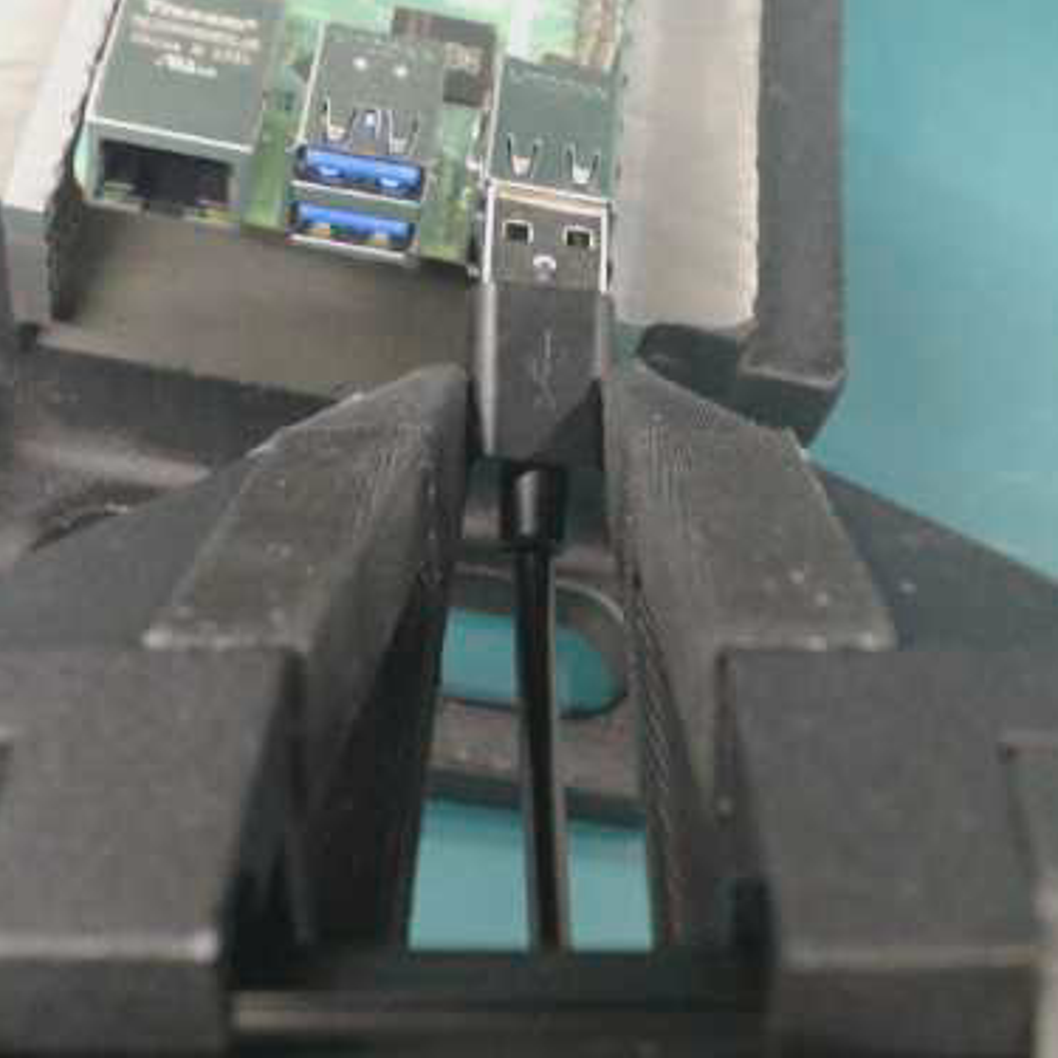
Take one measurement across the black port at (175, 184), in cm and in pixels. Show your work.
True size: about 1.3 cm
Edge pixels: (106, 169), (227, 196)
Size in pixels = sqrt((227 - 106)^2 + (196 - 169)^2) = 124 px
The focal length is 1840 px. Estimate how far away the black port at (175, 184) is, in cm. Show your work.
Depth = focal length * true size / size in pixels = 1840 * 1.3 / 124 = 19.3 cm
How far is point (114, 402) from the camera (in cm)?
22.4
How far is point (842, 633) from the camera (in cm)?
9.2
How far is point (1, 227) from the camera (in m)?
0.196
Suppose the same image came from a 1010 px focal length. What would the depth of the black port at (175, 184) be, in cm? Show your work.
Depth = focal length * true size / size in pixels = 1010 * 1.3 / 124 = 10.6 cm
